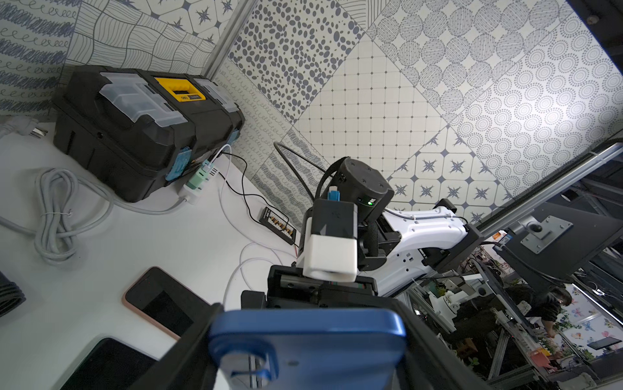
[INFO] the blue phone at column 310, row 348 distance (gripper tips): 1.9 cm.
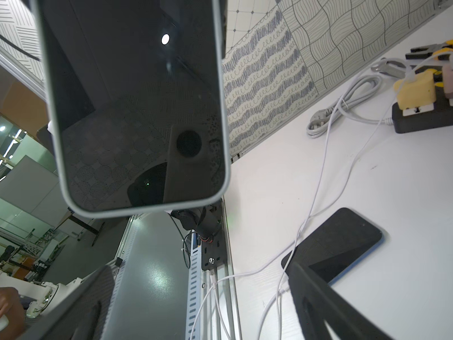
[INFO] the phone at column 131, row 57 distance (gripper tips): 9.8 cm.
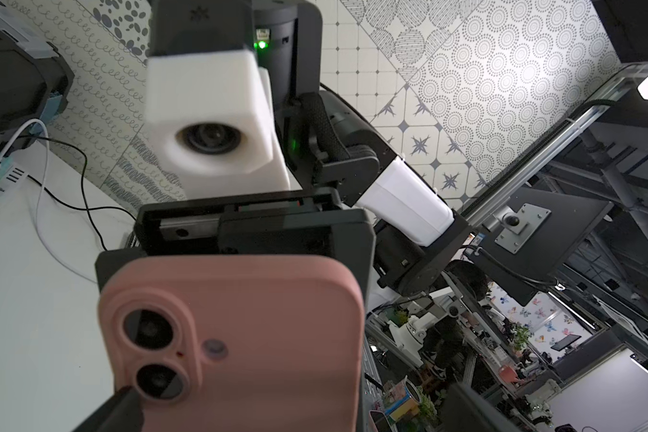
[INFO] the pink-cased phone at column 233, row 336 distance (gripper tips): 2.7 cm.
